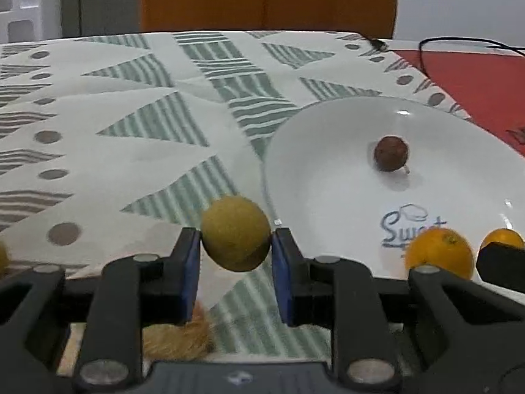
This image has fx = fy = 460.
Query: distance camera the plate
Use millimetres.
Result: 300
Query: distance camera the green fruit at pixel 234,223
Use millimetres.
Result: 136
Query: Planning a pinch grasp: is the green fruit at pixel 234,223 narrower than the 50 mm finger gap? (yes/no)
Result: Yes.
